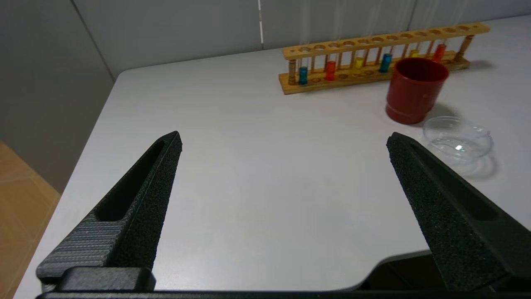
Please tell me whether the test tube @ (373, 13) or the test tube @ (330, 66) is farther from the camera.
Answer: The test tube @ (373, 13).
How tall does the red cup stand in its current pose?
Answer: 0.081 meters.
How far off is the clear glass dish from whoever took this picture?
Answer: 0.430 meters.
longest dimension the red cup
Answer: 0.115 meters.
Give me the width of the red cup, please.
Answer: 0.076 meters.
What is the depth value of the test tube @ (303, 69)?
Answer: 0.545 meters.
